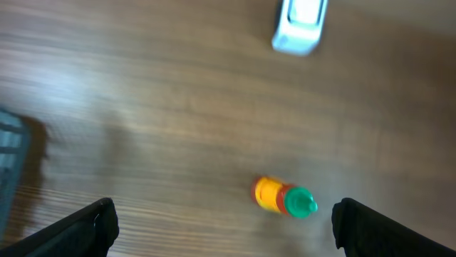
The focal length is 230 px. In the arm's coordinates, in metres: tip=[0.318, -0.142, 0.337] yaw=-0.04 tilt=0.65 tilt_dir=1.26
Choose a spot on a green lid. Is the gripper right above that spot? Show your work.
Green lid: at (300, 203)
Where the gripper would land: (190, 178)
Error right in the image ≈ 0.139 m
Error up in the image ≈ -0.027 m
Image right, in the arm's axes = (cos(yaw), sin(yaw)) = (cos(-0.04), sin(-0.04)) = (0.999, -0.040)
Image up, in the arm's axes = (-sin(yaw), cos(yaw)) = (0.040, 0.999)
Move = error right * image right + error up * image up = 0.139 * (0.999, -0.040) + (-0.027) * (0.040, 0.999) = (0.138, -0.033) m
Target = tip + move = (0.318, -0.142) + (0.138, -0.033) = (0.456, -0.175) m
Length of the move = sqrt(0.138^2 + (-0.033)^2) = 0.142 m
Lined up (within 0.02 m)? 0.142 >= 0.02, so no
